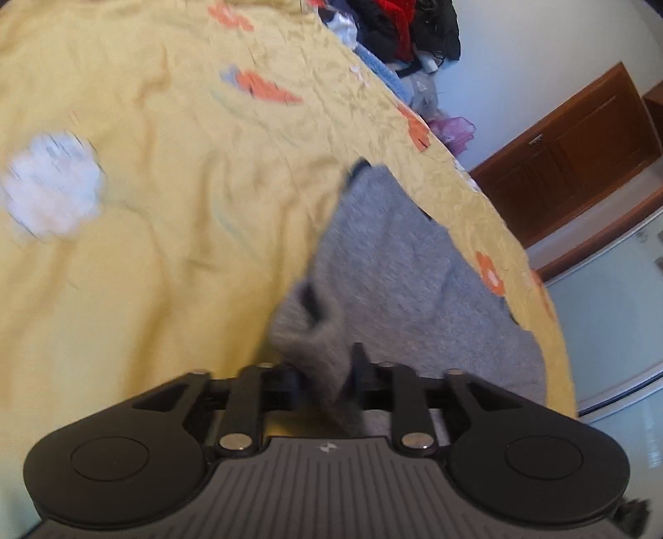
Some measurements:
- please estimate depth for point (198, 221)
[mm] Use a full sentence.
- By my estimate, point (198, 221) is 168 mm from the camera.
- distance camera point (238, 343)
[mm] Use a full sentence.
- Point (238, 343) sits 154 mm from the camera.
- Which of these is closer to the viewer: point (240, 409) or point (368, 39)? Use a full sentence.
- Of point (240, 409) and point (368, 39), the lower depth value goes to point (240, 409).
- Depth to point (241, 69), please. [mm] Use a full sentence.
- Along the camera's viewing axis, point (241, 69) is 275 mm out.
